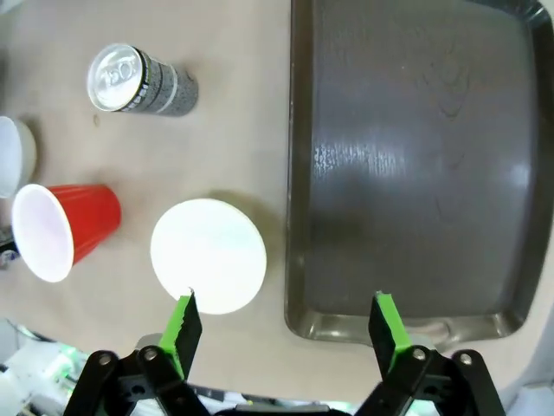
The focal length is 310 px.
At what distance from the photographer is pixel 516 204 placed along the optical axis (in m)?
0.270

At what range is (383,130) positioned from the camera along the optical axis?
0.908 feet

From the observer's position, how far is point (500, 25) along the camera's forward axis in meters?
0.228

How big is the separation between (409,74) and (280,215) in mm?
188

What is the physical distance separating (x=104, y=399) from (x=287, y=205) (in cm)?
24.6

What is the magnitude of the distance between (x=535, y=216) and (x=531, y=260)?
0.052m

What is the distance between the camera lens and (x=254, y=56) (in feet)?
0.917

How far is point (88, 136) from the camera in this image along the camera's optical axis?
0.325 m

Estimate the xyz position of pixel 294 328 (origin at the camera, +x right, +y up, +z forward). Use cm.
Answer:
(1.4, -11.8, 31.2)

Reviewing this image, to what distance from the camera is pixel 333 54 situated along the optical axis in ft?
0.876

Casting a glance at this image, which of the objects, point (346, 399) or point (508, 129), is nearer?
point (508, 129)

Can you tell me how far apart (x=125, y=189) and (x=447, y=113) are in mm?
354

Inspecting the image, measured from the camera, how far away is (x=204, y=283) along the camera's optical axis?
0.291 m

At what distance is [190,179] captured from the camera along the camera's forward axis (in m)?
0.319

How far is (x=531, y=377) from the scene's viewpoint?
31.6cm

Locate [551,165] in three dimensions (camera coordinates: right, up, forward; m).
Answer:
(0.287, 0.052, 0.242)

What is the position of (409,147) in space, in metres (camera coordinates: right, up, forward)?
(0.122, 0.064, 0.277)

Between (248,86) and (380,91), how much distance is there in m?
0.126

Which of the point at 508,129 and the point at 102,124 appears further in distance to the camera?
the point at 102,124

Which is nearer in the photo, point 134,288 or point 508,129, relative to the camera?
point 508,129

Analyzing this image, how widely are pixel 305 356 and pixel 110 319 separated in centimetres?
27.5
